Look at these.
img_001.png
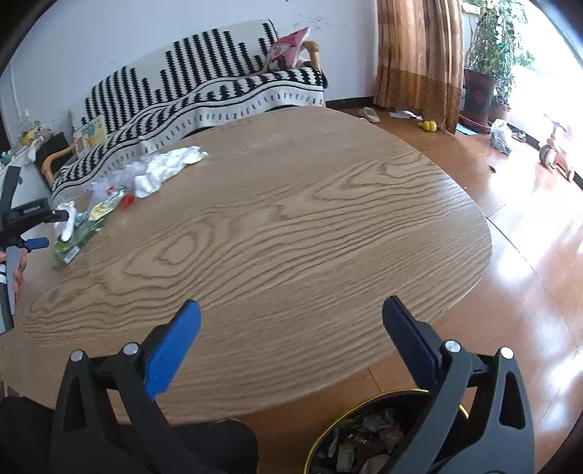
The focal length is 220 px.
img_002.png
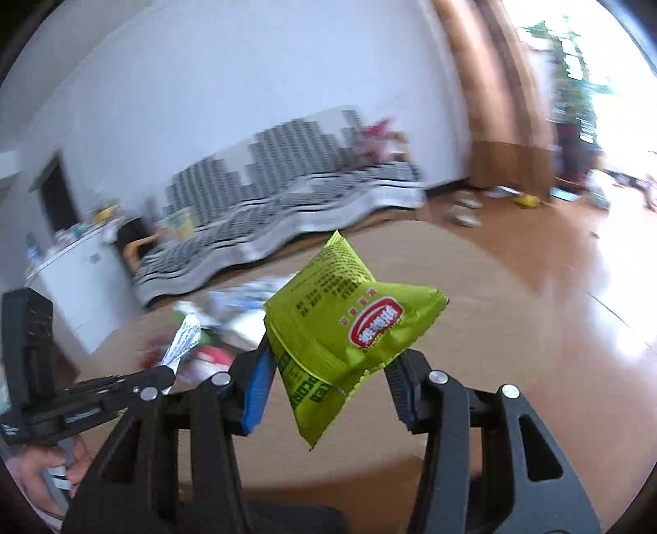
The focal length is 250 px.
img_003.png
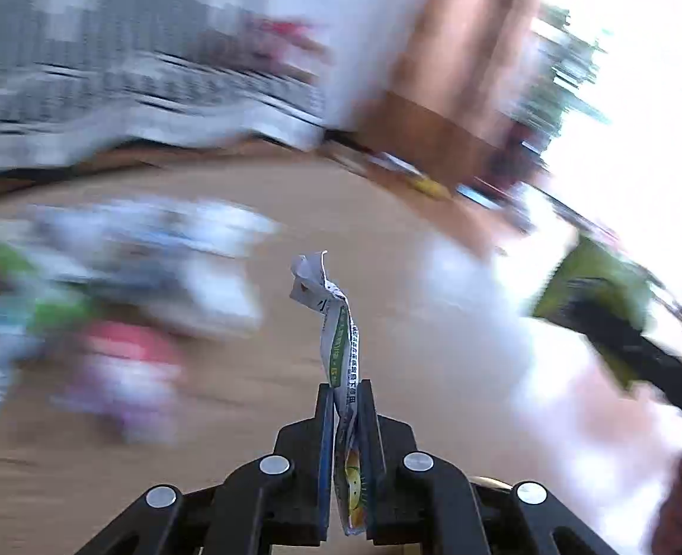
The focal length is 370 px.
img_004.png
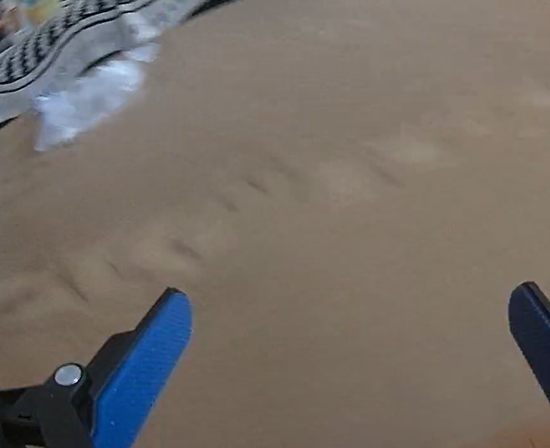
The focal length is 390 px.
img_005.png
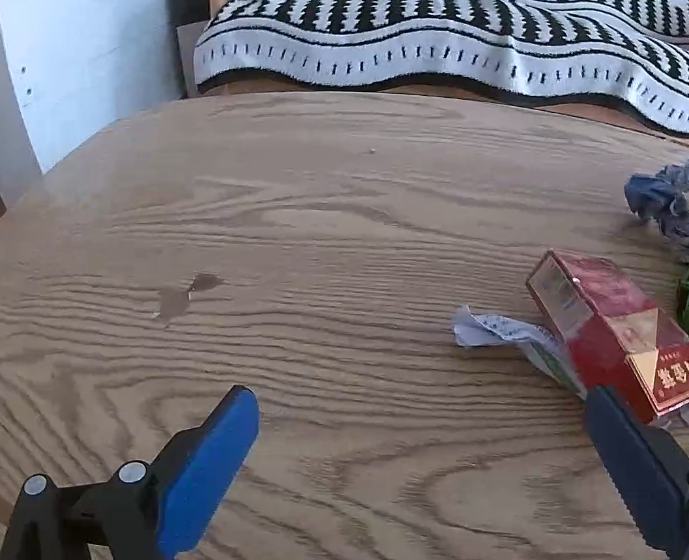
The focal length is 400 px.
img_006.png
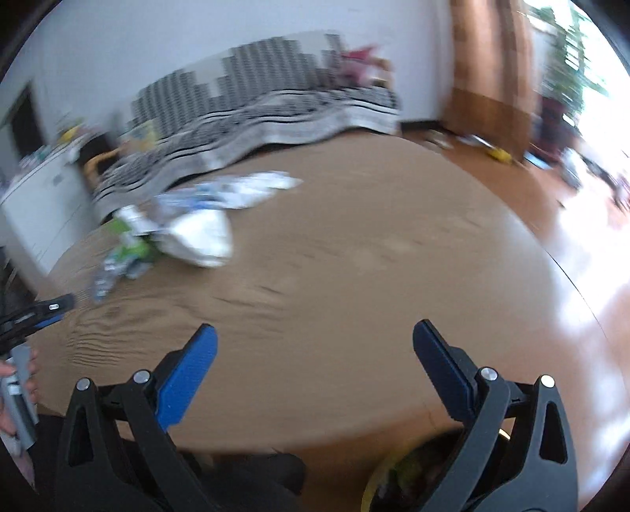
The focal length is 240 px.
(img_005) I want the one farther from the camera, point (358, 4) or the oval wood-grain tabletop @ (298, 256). The more distant is point (358, 4).
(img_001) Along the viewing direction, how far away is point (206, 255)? 18.4 centimeters from the camera.
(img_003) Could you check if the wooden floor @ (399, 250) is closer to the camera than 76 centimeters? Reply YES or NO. YES
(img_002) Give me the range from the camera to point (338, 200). I'd say 111.9 centimeters.
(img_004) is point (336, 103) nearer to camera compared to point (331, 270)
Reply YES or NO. NO
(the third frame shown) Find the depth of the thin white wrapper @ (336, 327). It's about 12.6 centimeters away.
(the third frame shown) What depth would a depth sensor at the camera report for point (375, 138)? Approximately 228.6 centimeters.
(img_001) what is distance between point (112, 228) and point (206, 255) Around 20.0 centimeters.
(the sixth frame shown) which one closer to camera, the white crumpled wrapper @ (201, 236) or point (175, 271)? Going with the white crumpled wrapper @ (201, 236).
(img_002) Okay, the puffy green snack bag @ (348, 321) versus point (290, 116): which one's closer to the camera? It looks like the puffy green snack bag @ (348, 321) is nearer.
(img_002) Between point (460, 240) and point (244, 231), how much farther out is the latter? 67.5 centimeters behind.
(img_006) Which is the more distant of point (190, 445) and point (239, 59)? Point (239, 59) lies farther out.
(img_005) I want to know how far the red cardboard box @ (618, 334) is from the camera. The camera is 12.7 centimeters from the red cardboard box @ (618, 334).
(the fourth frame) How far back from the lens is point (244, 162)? About 23.9 centimeters.
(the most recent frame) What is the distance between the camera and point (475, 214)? I'd say 26.2 centimeters.
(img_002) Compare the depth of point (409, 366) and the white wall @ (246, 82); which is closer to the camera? The nearer one is point (409, 366).
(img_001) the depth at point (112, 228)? That's 24.7 centimeters.
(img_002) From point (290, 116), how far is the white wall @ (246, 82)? The distance is about 45.5 centimeters.
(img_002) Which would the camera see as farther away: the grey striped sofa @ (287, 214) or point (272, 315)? the grey striped sofa @ (287, 214)
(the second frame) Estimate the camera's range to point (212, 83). Roughly 135.0 centimeters from the viewpoint.
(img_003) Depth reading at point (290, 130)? About 116.6 centimeters.
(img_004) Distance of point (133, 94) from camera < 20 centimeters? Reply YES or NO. NO
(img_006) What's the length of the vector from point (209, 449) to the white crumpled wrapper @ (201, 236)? Close to 21.0 centimeters.
